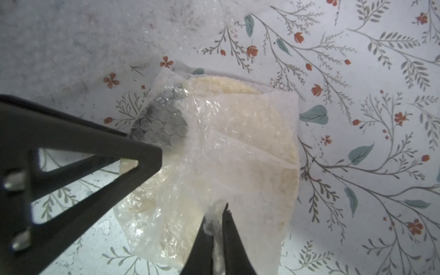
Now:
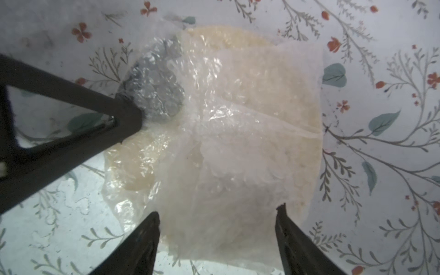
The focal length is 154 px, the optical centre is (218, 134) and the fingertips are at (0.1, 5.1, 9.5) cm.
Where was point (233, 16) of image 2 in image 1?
[234, 68]
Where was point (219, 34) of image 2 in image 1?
[216, 82]
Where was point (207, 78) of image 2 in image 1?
[207, 116]
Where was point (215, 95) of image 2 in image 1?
[214, 130]
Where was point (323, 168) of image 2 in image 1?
[311, 193]
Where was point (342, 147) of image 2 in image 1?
[327, 175]
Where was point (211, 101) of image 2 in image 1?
[210, 135]
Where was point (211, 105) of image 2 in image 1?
[210, 138]
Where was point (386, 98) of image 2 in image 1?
[362, 134]
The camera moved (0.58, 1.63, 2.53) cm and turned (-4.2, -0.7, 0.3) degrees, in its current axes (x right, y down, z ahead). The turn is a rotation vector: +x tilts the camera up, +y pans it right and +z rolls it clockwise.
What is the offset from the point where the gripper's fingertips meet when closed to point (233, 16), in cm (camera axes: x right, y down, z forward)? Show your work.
Match in image 1: (234, 68)
Lens distortion: small
With the camera's turn undone = (234, 68) rotated by (4.2, 0.7, -0.3) degrees = (236, 54)
Shift in y = 54 − 16 = 38 px
Pixels from centre = 54 − 134 = -80 px
Depth = (focal length × move down − pixels from centre × move ahead) ÷ shift = (154 × 1.63 − (-80) × 2.53) ÷ 38 = (251.02 − (-202.4)) ÷ 38 = 453.42 ÷ 38 = 11.9 cm
Right of the camera ≈ 1.2 cm
Down from the camera ≈ -8.5 cm
Offset = (right, down, depth) − fingertips = (1.2, -8.5, 11.9) − (0.1, 5.1, 9.5) = (1.1, -13.6, 2.4) cm
If I closed now, would that point be between the fingertips? no
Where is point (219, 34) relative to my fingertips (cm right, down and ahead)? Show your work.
Match in image 1: (216, 82)
Lens distortion: small
With the camera's turn undone = (216, 82) rotated by (4.2, 0.7, -0.3) degrees = (218, 69)
Shift in y = 69 − 34 = 35 px
Pixels from centre = 69 − 134 = -65 px
Depth = (focal length × move down − pixels from centre × move ahead) ÷ shift = (154 × 1.63 − (-65) × 2.53) ÷ 35 = (251.02 − (-164.45)) ÷ 35 = 415.47 ÷ 35 = 11.9 cm
Right of the camera ≈ 0.1 cm
Down from the camera ≈ -7.3 cm
Offset = (right, down, depth) − fingertips = (0.1, -7.3, 11.9) − (0.1, 5.1, 9.5) = (0.0, -12.4, 2.4) cm
If I closed now, would that point be between the fingertips? no
